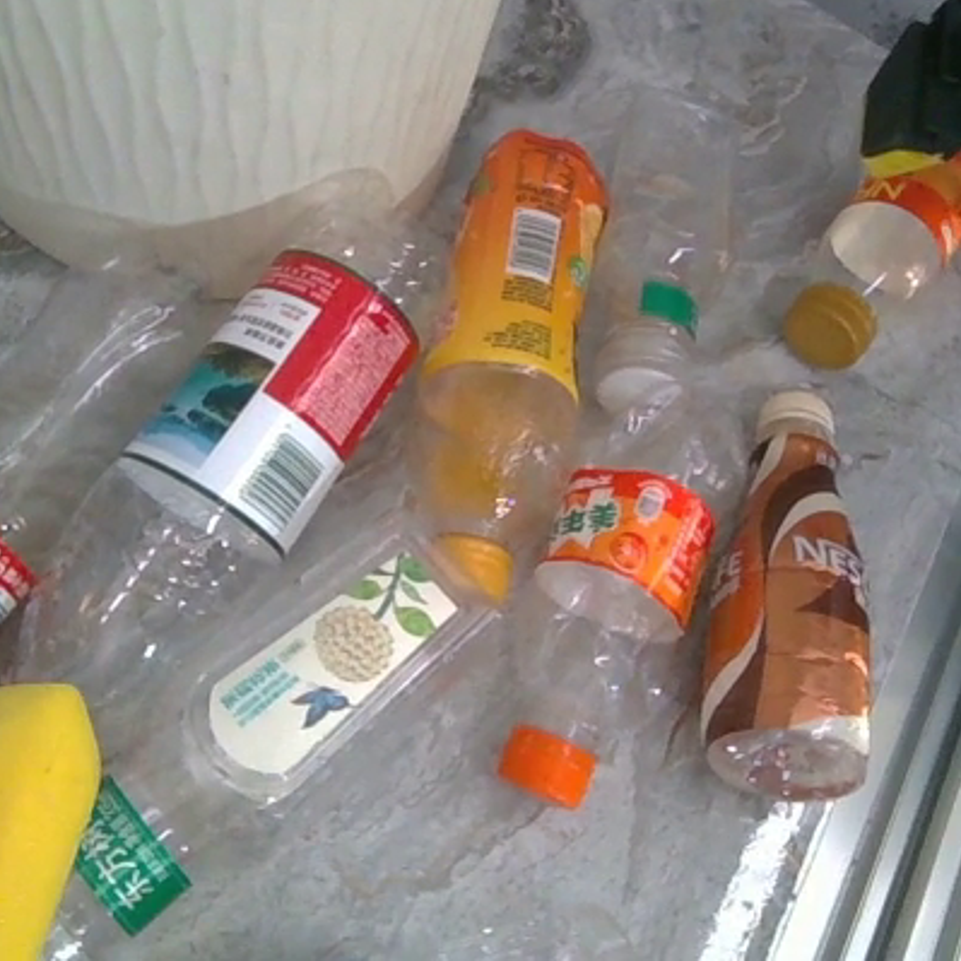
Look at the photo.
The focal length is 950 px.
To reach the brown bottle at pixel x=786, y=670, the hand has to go right.
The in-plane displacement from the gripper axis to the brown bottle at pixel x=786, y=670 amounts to 75 mm to the right and 149 mm down.
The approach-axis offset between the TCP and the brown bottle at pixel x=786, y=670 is 173 mm.
